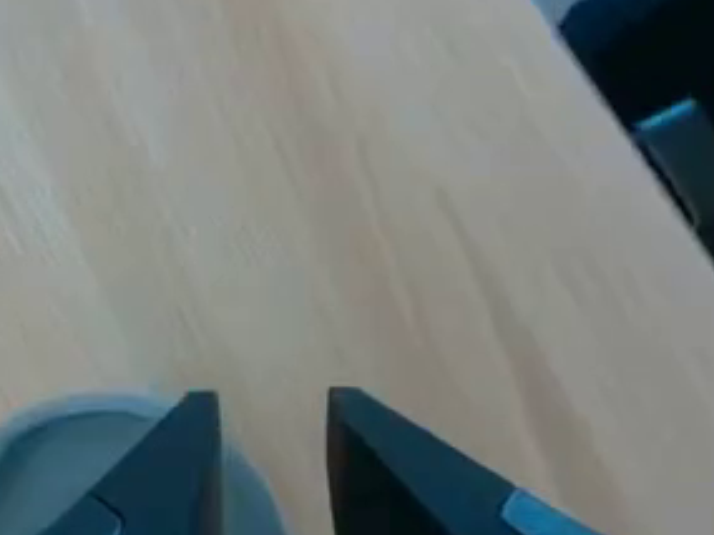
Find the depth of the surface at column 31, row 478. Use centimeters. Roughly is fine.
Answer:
13
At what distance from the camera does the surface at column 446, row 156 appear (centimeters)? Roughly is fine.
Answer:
22
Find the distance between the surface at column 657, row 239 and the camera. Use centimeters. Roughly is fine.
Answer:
22
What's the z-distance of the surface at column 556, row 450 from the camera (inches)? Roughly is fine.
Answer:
8
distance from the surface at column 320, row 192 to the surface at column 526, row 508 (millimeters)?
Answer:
147
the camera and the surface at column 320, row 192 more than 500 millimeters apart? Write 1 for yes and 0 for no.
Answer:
0
